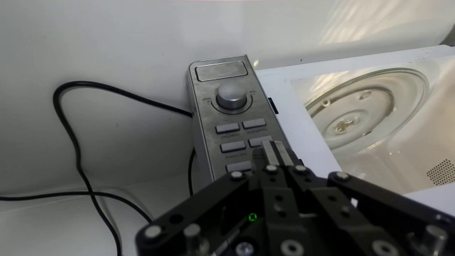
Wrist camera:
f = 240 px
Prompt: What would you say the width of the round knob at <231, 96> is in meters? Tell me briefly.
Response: Close to 0.032 meters.

